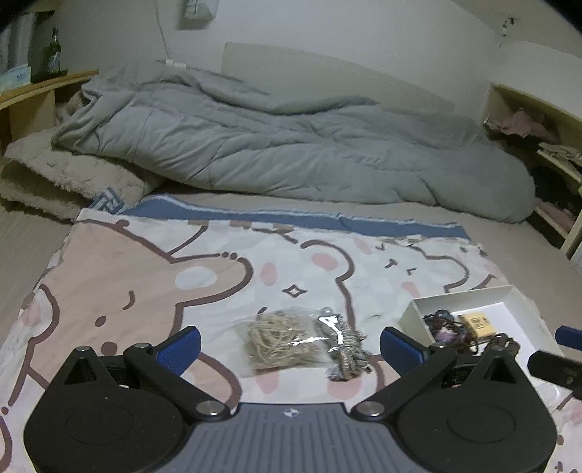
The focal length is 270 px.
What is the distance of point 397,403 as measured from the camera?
0.202 feet

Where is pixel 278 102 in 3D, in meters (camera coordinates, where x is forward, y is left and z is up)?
(0.824, 0.043, 0.571)

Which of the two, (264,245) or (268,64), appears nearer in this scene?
(264,245)

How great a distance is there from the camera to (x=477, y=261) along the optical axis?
0.56 m

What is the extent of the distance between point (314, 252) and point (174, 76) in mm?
710

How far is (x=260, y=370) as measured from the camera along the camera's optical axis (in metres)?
0.31

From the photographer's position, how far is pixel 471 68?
90.7cm

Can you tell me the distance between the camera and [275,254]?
0.46 meters

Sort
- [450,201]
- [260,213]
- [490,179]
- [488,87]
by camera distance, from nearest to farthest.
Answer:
[260,213] < [450,201] < [490,179] < [488,87]

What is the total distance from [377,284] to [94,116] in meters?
0.66

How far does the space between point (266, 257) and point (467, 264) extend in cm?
46.8

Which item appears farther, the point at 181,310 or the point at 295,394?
the point at 181,310

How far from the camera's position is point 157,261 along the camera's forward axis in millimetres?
411

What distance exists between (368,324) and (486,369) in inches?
12.96

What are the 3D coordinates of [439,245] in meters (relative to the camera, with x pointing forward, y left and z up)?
(0.577, -0.353, 0.049)

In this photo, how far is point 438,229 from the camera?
0.66 meters

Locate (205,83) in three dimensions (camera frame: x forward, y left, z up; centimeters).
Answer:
(69.3, 27.2, 58.5)

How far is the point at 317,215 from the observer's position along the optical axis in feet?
2.00

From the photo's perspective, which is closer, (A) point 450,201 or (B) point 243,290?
(B) point 243,290

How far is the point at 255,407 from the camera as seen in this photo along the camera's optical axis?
6.1cm

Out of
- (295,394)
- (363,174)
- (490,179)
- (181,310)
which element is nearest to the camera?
(295,394)

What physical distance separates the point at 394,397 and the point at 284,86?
3.870 feet

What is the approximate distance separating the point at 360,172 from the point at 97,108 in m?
0.68
